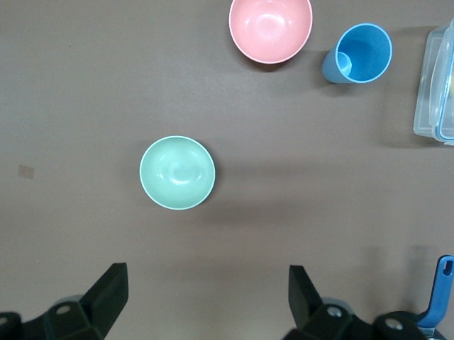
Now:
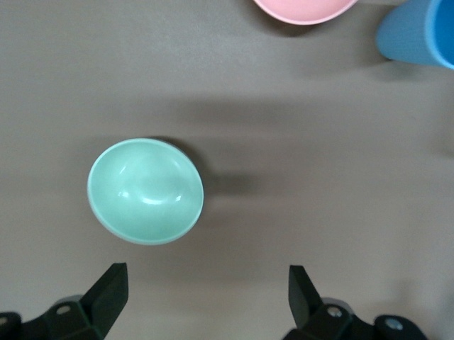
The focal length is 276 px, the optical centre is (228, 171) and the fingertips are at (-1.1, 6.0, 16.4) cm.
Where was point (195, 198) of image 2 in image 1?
[209, 177]
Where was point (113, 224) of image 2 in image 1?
[154, 194]
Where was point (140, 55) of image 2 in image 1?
[174, 87]
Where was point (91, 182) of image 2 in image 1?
[142, 165]
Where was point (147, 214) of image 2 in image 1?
[176, 190]
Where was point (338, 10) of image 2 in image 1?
[292, 53]
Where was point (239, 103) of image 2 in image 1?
[237, 115]
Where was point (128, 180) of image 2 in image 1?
[164, 167]
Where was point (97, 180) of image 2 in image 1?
[145, 165]
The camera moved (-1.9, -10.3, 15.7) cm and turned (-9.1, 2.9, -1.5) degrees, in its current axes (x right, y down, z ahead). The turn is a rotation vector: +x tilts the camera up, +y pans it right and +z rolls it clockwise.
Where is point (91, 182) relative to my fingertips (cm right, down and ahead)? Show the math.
In image 1: (142, 165)
Lens distortion: small
Corrected for the turn = (142, 165) rotated by (9.1, -2.9, 1.5) degrees = (126, 118)
Disparity in y = 118 - 182 = -64 px
Pixels from centre = 118 - 171 = -53 px
Depth = (focal length · move down - pixels from centre · move ahead) / disparity = (276 · (-10.3) - (-53) · 15.7) / (-64) = (-2842.8 - (-832.1)) / (-64) = -2010.7 / (-64) = 31.4 cm
Right of the camera = (x - centre x) · depth / focal length = (91 - 228) · 31.4 / 276 = -15.6 cm
Down from the camera = (y - centre y) · depth / focal length = (182 - 171) · 31.4 / 276 = 1.3 cm
Offset = (right, down, depth) - fingertips = (-15.6, 1.3, 31.4) - (-1.1, 6.0, 16.4) = (-14.5, -4.7, 15.0) cm
Would closing now pinch that exact spot? no
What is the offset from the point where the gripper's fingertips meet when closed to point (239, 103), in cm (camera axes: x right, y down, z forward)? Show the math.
In image 1: (237, 115)
Lens distortion: small
Corrected for the turn = (237, 115) rotated by (9.1, -2.9, 1.5) degrees = (225, 68)
Disparity in y = 68 - 103 = -35 px
Pixels from centre = 68 - 171 = -103 px
Depth = (focal length · move down - pixels from centre · move ahead) / disparity = (276 · (-10.3) - (-103) · 15.7) / (-35) = (-2842.8 - (-1617.1)) / (-35) = -1225.7 / (-35) = 35.0 cm
Right of the camera = (x - centre x) · depth / focal length = (239 - 228) · 35.0 / 276 = 1.4 cm
Down from the camera = (y - centre y) · depth / focal length = (103 - 171) · 35.0 / 276 = -8.6 cm
Offset = (right, down, depth) - fingertips = (1.4, -8.6, 35.0) - (-1.1, 6.0, 16.4) = (2.5, -14.6, 18.6) cm
Would closing now pinch that exact spot? no
